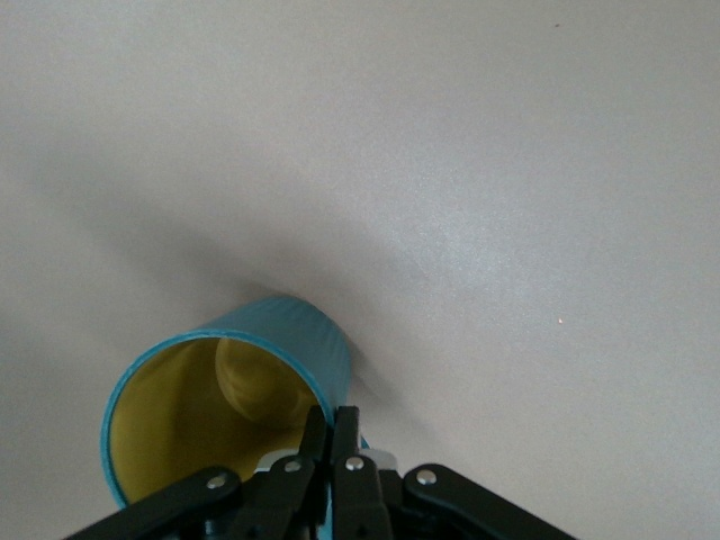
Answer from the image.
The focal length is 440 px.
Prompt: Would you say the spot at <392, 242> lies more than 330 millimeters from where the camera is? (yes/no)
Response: No

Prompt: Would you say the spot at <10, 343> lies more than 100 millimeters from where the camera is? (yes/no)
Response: Yes

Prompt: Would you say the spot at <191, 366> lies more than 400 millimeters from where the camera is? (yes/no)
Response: No

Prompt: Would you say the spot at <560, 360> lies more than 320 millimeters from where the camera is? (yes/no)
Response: No

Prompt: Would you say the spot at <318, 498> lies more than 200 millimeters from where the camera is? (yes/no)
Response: No

